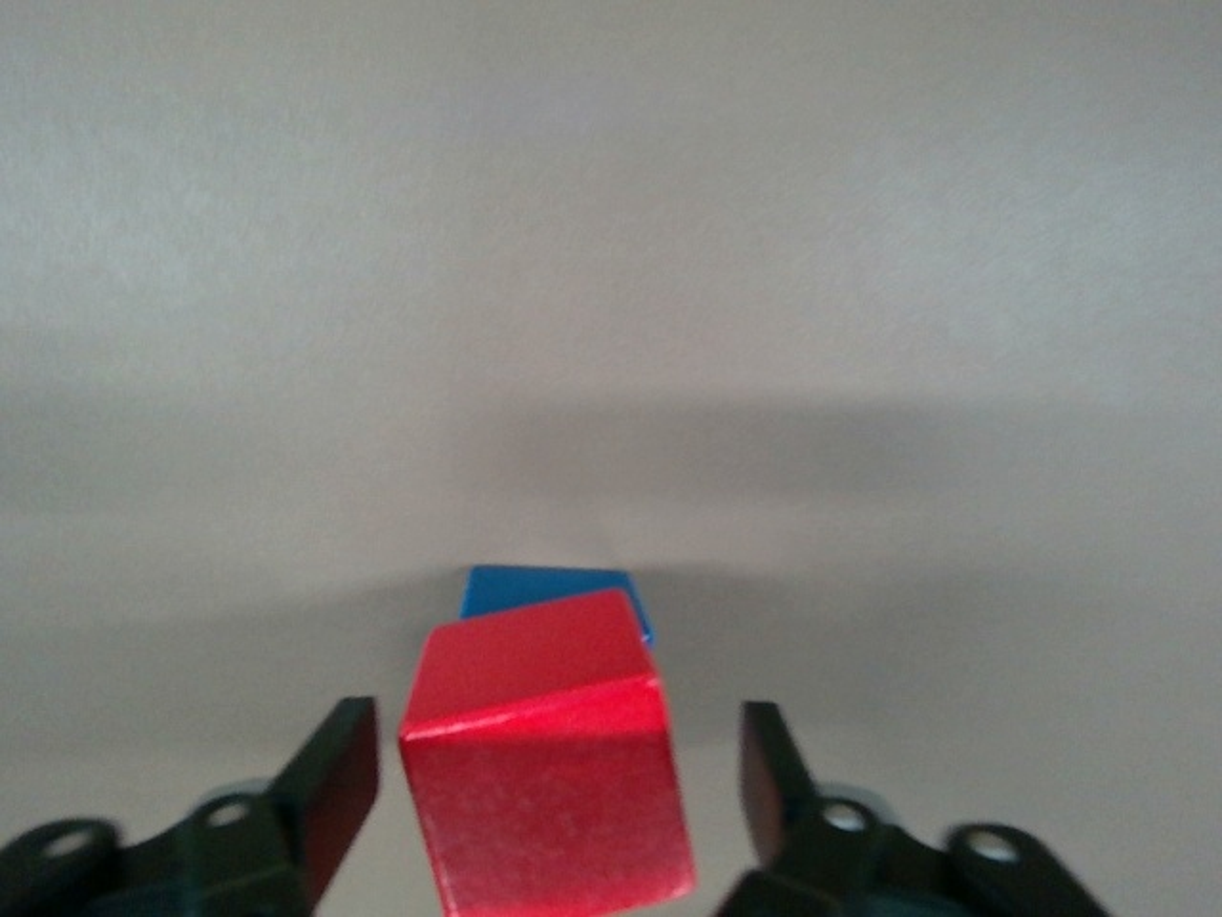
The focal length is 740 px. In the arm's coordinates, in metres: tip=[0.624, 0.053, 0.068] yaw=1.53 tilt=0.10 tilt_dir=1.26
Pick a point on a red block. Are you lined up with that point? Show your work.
Red block: at (537, 726)
Spot straight below the gripper: (567, 730)
Gap right in the picture ≈ -0.006 m
Gap up in the picture ≈ 0.012 m
Picture right, in the arm's axes = (cos(yaw), sin(yaw)) = (cos(1.53), sin(1.53)) = (0.041, 0.999)
Picture up, in the arm's axes = (-sin(yaw), cos(yaw)) = (-0.999, 0.041)
Move = gap right × picture right + gap up × picture up = -0.006 × (0.041, 0.999) + 0.012 × (-0.999, 0.041) = (-0.012, -0.006) m
Target = tip + move = (0.624, 0.053) + (-0.012, -0.006) = (0.612, 0.047) m
Distance to move = √((-0.012)² + (-0.006)²) = 0.013 m
Lined up (within 0.02 m)? 0.013 < 0.02, so yes
